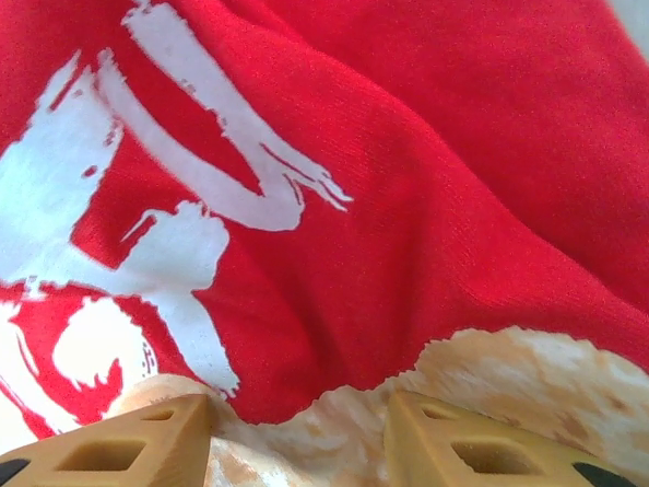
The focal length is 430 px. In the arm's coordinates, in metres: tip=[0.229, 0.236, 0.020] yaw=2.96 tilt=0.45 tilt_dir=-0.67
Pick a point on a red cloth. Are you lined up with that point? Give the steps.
Red cloth: at (480, 132)
Spot straight below the gripper: (300, 414)
Gap right in the picture ~ 0.031 m
Gap up in the picture ~ 0.059 m
Picture right, in the arm's axes = (cos(yaw), sin(yaw)) = (cos(2.96), sin(2.96)) = (-0.984, 0.181)
Picture up, in the arm's axes = (-sin(yaw), cos(yaw)) = (-0.181, -0.984)
Move = gap right * picture right + gap up * picture up = 0.031 * (-0.984, 0.181) + 0.059 * (-0.181, -0.984) = (-0.041, -0.052) m
Goal = tip + move = (0.229, 0.236) + (-0.041, -0.052) = (0.188, 0.184) m
Length of the move = sqrt((-0.041)**2 + (-0.052)**2) = 0.066 m
Lined up (within 0.02 m)? 0.066 >= 0.02, so no
